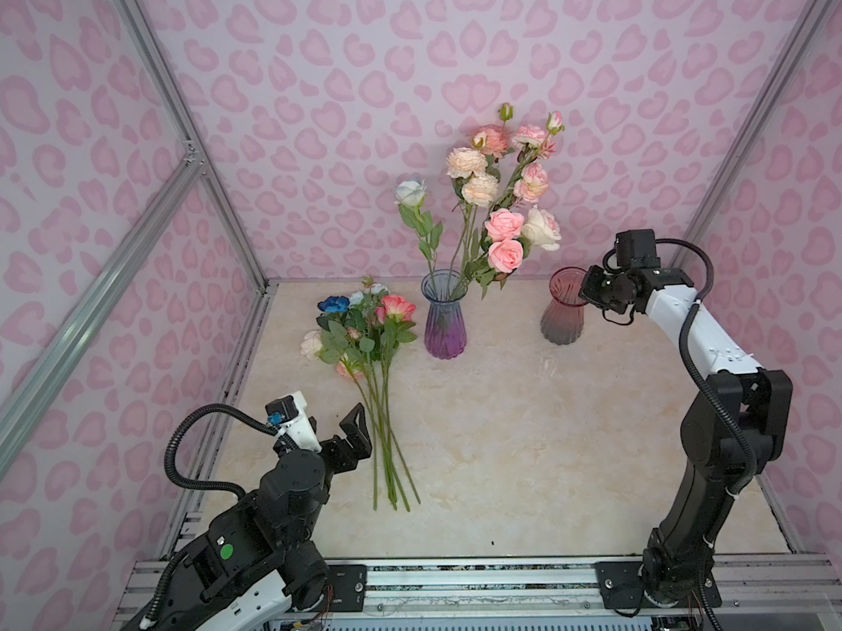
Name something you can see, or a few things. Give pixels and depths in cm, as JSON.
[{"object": "pink multi bloom rose stem", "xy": [529, 181], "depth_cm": 76.7}, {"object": "purple blue glass vase", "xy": [446, 288], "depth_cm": 96.1}, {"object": "peach rose stem", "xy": [468, 170], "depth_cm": 78.6}, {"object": "pale blue white rose stem", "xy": [410, 195], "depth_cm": 84.9}, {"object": "aluminium base rail", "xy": [431, 588], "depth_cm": 76.5}, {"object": "aluminium diagonal frame bar", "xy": [118, 264], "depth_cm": 71.6}]
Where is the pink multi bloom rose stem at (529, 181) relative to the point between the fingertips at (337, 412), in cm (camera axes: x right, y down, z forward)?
33.0, -39.9, 5.5
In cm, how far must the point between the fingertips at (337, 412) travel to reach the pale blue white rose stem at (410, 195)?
43.5
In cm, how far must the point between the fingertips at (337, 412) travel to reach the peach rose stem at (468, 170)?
48.5
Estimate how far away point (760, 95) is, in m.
0.876
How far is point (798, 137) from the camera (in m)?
0.827
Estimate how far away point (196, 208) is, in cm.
98.5
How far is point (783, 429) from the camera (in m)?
0.512
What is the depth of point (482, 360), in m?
1.065
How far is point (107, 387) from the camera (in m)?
0.737
